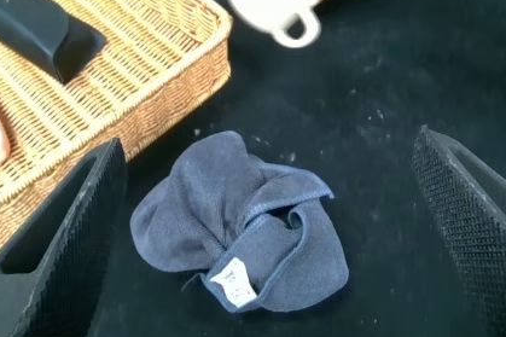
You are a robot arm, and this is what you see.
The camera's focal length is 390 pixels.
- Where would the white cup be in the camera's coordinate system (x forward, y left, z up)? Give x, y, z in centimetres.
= (25.7, -2.0, 10.3)
